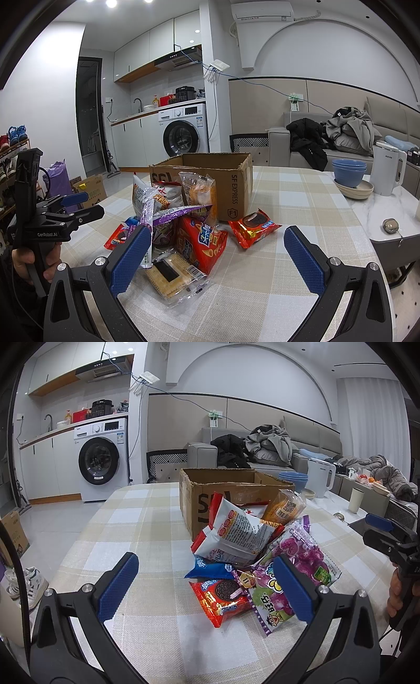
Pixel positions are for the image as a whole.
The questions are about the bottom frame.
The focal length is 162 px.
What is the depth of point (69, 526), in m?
1.18
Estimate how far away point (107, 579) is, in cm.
6.9
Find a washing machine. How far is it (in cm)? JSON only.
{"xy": [102, 463], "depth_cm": 156.5}
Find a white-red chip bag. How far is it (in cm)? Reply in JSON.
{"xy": [236, 534], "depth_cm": 19.2}
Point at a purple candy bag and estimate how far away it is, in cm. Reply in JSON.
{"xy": [309, 560], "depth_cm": 14.0}
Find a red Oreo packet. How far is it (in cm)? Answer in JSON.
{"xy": [223, 597], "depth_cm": 15.9}
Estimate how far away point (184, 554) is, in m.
0.27
